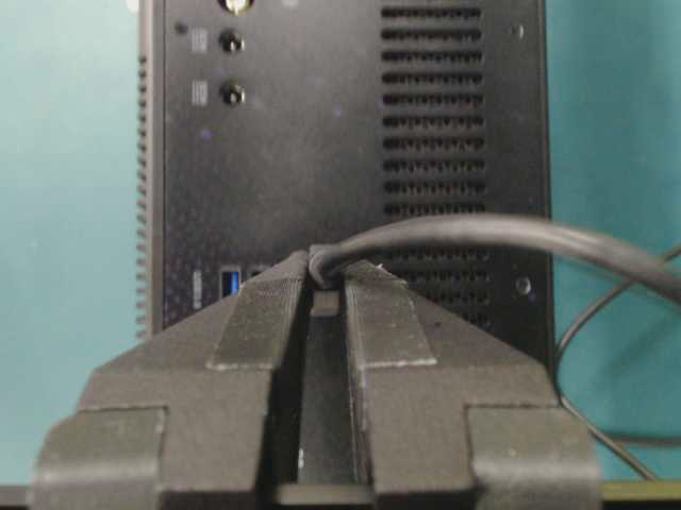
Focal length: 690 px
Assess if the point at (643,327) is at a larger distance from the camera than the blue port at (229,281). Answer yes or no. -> Yes.
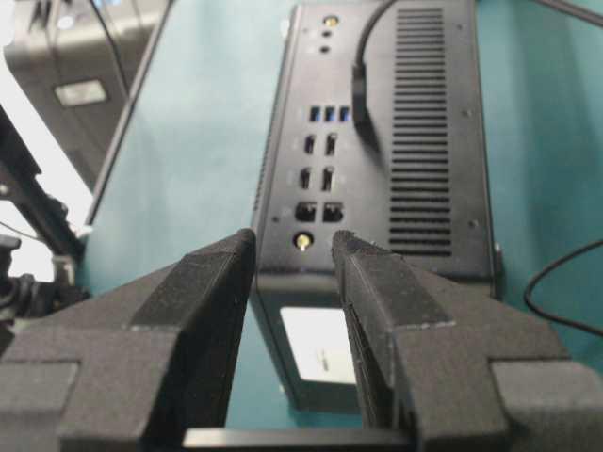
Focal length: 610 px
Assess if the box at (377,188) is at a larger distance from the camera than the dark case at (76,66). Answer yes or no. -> No.
